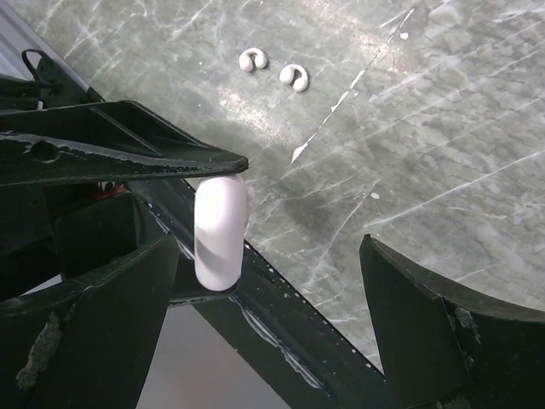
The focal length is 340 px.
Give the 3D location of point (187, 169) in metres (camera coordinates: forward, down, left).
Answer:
(0.147, -0.014, 0.040)

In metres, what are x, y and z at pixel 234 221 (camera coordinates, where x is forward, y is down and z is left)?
(0.154, 0.009, 0.020)

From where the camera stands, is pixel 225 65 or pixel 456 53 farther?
pixel 225 65

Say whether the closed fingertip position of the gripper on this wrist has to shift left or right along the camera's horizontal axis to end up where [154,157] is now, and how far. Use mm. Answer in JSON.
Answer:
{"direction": "left", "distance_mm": 51}

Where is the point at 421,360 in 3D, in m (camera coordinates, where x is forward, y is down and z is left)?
(0.084, 0.040, -0.036)

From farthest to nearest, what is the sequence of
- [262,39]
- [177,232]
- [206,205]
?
[177,232]
[262,39]
[206,205]

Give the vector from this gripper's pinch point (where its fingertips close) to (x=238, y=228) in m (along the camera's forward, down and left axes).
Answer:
(0.007, -0.006, 0.014)

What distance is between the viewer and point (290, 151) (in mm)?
344

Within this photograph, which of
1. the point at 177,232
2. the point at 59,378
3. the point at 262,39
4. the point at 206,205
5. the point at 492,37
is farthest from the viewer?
the point at 177,232

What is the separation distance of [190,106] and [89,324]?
1.091ft

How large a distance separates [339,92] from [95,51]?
1.040 ft

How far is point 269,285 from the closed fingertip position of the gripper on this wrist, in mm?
241

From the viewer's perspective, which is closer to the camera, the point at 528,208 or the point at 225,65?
the point at 528,208

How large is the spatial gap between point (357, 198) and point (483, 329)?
0.273 metres

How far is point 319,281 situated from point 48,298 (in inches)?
11.82

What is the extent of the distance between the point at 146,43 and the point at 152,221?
0.212 m

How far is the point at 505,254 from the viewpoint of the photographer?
0.287 metres

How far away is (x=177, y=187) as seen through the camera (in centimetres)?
40.2

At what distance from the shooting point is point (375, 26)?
29.6 cm

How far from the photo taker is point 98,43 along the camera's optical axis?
41.4cm

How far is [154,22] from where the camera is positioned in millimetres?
379

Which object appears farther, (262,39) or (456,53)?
(262,39)

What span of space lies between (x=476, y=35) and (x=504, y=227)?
0.528 ft

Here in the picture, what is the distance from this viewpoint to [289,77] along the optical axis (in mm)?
322

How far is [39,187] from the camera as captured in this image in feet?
0.508

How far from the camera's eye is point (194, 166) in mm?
148

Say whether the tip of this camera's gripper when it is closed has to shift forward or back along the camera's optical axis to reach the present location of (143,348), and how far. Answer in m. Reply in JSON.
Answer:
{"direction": "back", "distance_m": 0.036}
